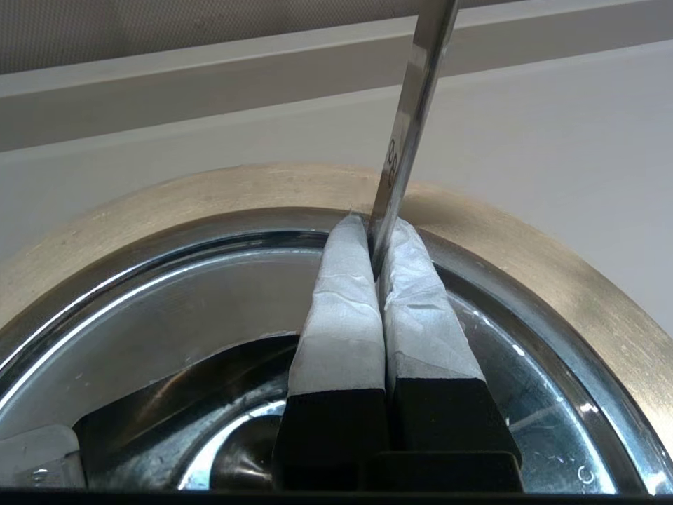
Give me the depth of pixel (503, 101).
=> Along the camera's viewing axis, pixel (503, 101) is 236 millimeters out.
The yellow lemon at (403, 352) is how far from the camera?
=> I can't spot any yellow lemon.
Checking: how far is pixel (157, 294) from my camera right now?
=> Measured from the camera, pixel (157, 294) is 165 millimeters away.
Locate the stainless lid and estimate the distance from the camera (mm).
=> (161, 308), 163 millimeters
